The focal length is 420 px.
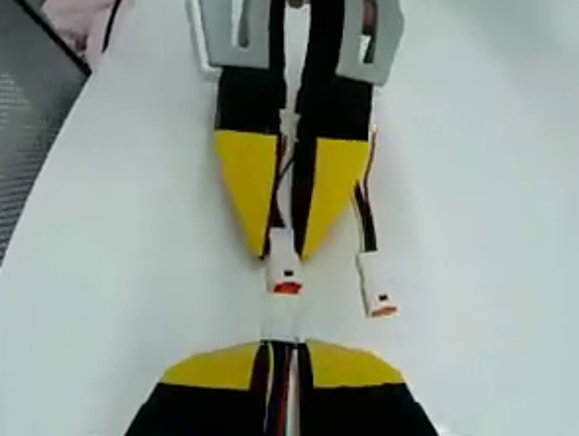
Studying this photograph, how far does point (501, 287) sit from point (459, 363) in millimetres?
40

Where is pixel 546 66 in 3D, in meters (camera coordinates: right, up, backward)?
(0.212, 0.116, -0.277)

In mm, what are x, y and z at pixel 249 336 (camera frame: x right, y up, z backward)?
(-14, -43, -146)

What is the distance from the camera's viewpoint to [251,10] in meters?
0.130

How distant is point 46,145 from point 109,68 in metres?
0.075

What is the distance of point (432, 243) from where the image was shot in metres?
0.172

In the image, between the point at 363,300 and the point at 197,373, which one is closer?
the point at 197,373

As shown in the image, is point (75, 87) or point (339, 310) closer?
point (339, 310)

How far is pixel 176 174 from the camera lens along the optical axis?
196 millimetres

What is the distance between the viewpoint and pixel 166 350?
0.462 ft

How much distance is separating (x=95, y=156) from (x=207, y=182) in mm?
68

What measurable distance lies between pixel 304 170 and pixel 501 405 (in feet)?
0.377

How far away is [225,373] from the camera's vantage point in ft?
0.318

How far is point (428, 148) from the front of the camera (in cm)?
20.9

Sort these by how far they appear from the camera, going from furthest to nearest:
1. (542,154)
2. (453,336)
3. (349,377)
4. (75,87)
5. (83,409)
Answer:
(75,87) → (542,154) → (453,336) → (83,409) → (349,377)

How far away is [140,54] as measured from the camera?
274 millimetres

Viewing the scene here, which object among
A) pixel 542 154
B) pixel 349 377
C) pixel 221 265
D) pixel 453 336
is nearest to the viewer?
pixel 349 377

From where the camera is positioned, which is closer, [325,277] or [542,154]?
[325,277]

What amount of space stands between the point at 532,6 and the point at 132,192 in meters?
0.450

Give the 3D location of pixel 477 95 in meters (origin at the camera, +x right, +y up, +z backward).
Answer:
(0.124, 0.076, -0.244)

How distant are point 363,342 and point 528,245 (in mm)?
91

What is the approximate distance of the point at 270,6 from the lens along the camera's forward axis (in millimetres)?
133

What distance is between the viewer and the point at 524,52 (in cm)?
29.0
